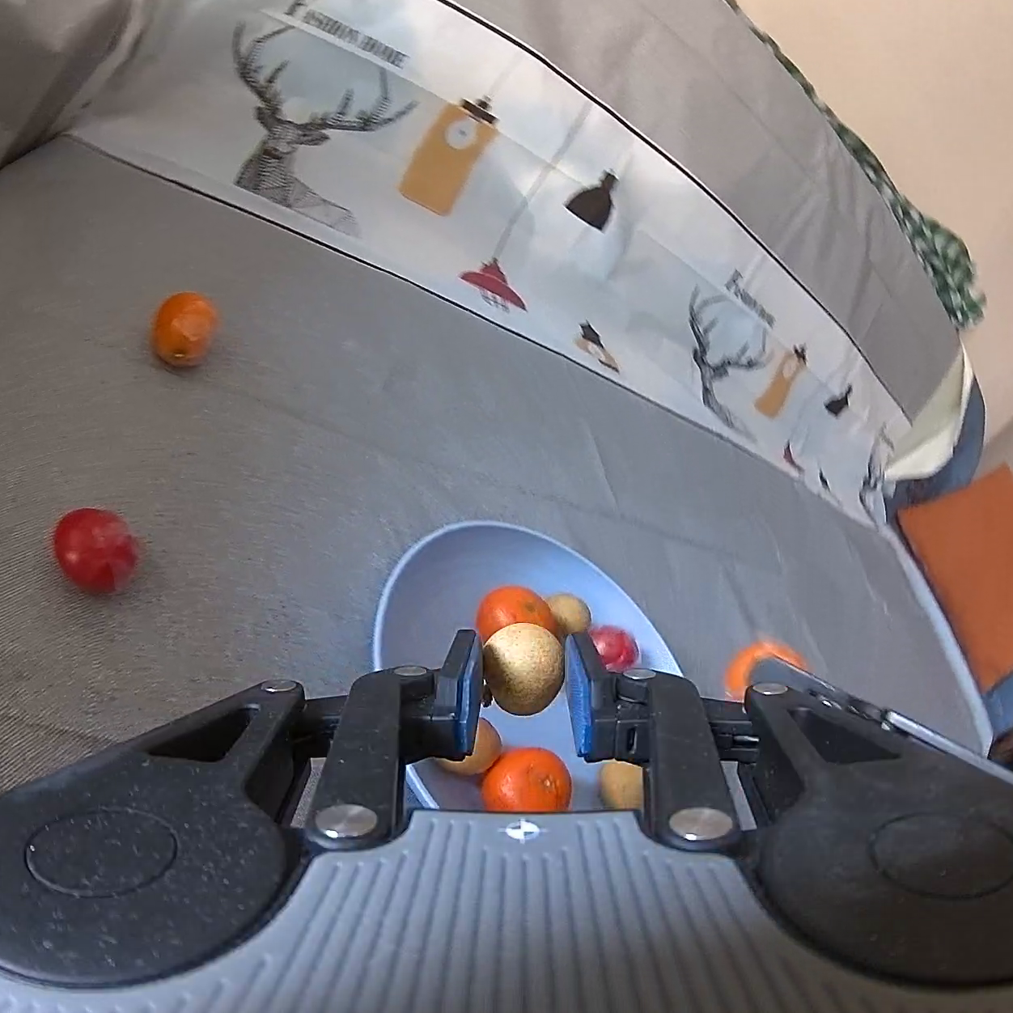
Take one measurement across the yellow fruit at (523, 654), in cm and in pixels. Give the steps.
True size ≈ 2.2 cm
Edges: (523, 622), (523, 715)
Size in pixels = 715 - 622 = 93 px
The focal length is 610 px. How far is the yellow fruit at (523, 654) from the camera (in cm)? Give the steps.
Depth = focal length · true size / size in pixels = 610 · 2.2 / 93 = 14.4 cm
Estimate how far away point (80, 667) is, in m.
0.159
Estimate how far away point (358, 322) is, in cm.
40.2
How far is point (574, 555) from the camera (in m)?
0.343
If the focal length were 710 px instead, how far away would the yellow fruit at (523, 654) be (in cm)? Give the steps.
Depth = focal length · true size / size in pixels = 710 · 2.2 / 93 = 16.8 cm
